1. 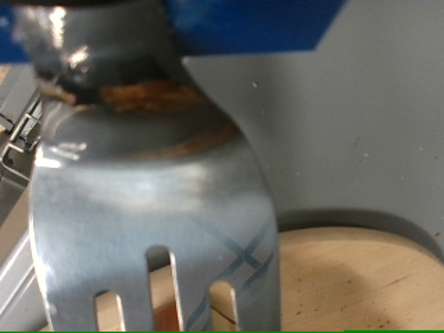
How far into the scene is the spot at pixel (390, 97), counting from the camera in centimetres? I'd say 14.1 cm.
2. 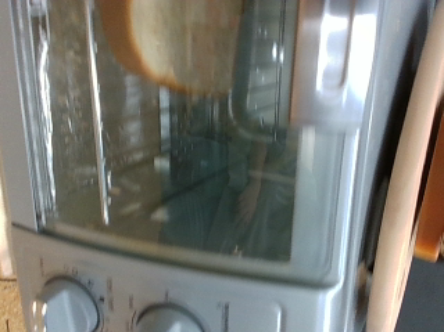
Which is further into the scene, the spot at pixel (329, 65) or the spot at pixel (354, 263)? The spot at pixel (354, 263) is further.
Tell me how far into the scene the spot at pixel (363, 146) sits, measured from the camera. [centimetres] Roughly 17.1 cm from the viewpoint.
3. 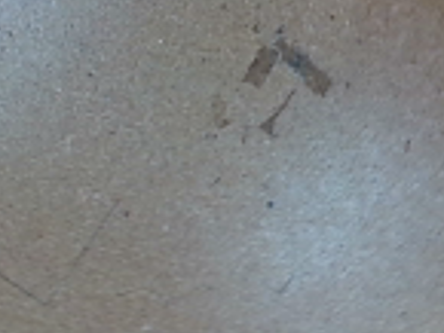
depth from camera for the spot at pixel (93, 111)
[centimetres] Roughly 52.2 cm from the viewpoint.
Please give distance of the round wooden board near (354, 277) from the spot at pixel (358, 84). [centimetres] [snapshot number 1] I get 6.6 cm.
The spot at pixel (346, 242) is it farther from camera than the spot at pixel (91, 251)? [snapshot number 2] No
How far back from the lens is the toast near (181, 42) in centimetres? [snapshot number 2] The camera is 21.5 cm from the toast near (181, 42).
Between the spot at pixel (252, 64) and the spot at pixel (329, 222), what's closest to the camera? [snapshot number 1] Looks like the spot at pixel (252, 64).
